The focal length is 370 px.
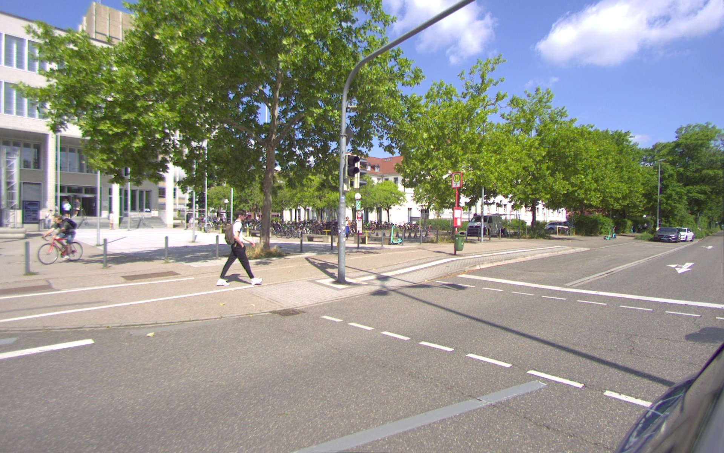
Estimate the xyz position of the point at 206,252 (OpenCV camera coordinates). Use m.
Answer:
(-6.19, 1.19, 15.31)

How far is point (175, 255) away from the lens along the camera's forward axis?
1416 cm

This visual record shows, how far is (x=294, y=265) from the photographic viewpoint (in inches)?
452

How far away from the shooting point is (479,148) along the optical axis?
21.5m

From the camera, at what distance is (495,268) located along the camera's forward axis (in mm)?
12170

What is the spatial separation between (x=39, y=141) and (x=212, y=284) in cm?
4520

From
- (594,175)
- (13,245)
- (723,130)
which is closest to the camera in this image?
(13,245)

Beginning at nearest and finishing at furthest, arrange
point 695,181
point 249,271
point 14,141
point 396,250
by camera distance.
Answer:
point 249,271 → point 396,250 → point 14,141 → point 695,181

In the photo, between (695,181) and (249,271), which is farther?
(695,181)

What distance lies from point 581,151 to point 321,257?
26238mm

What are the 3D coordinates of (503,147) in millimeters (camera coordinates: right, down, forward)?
(8607, -4204, 21924)

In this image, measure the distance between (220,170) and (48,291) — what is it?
8.28m

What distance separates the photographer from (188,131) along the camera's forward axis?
10.5m

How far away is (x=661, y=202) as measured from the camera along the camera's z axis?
41.8 m

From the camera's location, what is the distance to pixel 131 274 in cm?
951

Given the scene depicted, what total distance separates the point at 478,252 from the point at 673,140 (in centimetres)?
6013

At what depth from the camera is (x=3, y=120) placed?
34.1 meters

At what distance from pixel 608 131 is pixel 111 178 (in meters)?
58.4

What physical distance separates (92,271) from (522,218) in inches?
2388

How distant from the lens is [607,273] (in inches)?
475

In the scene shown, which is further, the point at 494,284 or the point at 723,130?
the point at 723,130

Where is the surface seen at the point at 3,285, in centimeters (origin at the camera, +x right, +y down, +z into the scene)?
(-758, 132, 802)

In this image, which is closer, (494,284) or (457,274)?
(494,284)
